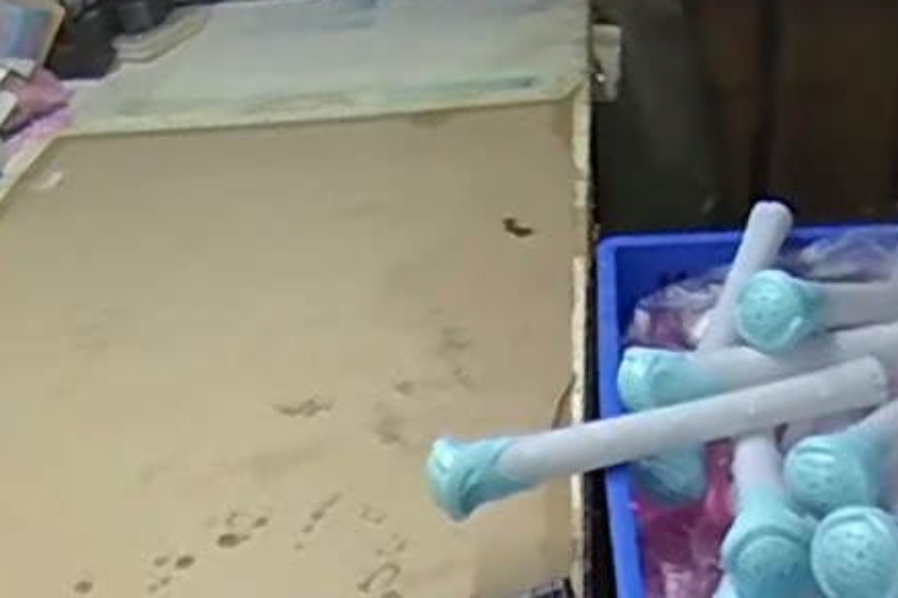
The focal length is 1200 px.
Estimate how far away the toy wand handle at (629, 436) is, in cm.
80.4
